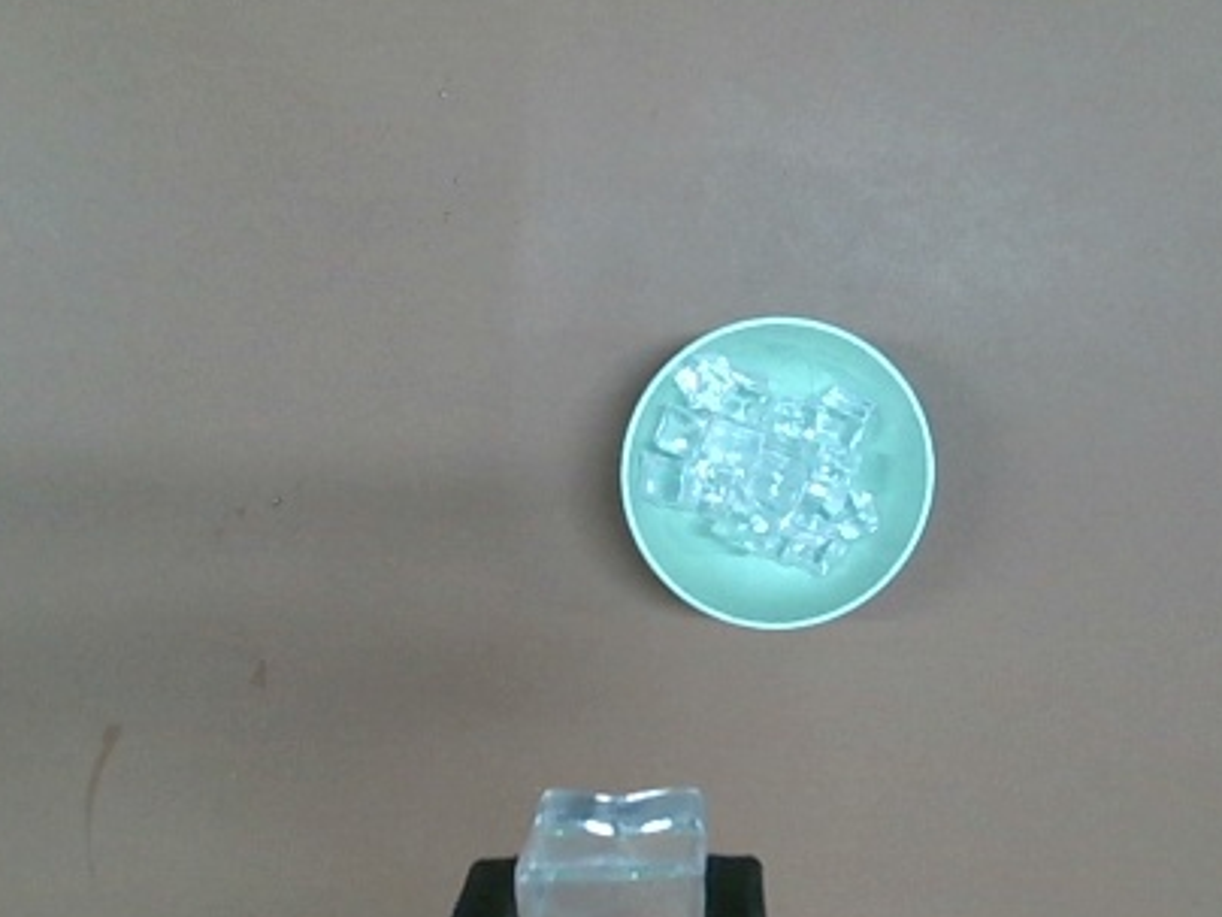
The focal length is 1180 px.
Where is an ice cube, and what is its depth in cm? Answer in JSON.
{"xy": [615, 894], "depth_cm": 14.4}
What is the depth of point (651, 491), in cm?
52.7
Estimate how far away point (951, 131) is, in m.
0.537
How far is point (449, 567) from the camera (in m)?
0.555
